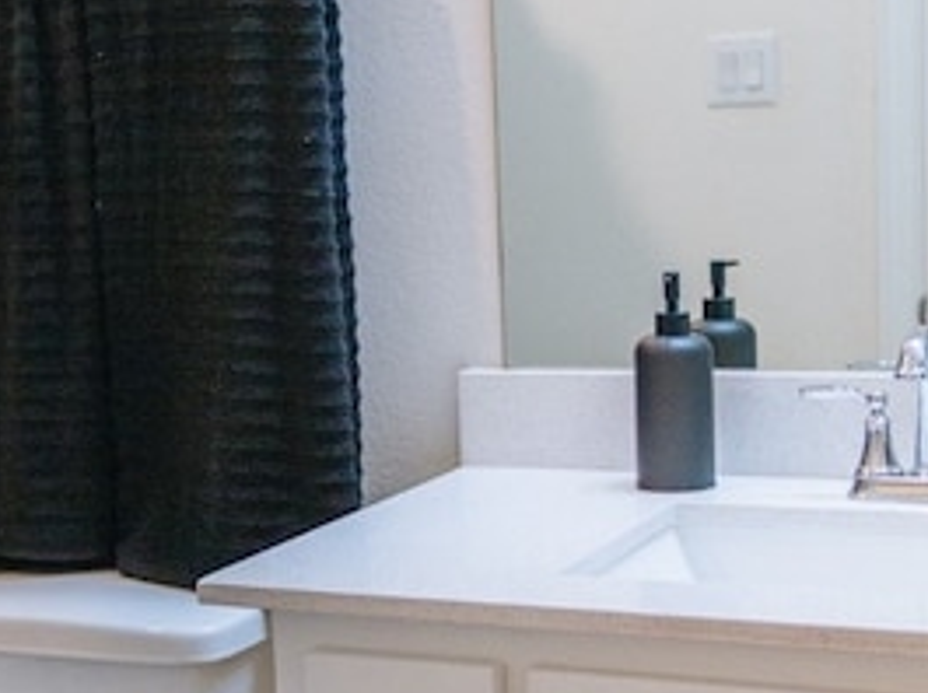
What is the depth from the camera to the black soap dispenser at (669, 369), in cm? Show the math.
Edges: (672, 270), (676, 495)
Actual span across the line of sight ≈ 20.2 cm
Span in the image = √((676 − 672)² + (495 − 270)²) = 225 px
Focal length ≈ 1930 px
Distance from the camera = focal length × actual span ÷ span in the image = 1930 × 20.2 ÷ 225 = 173.3 cm
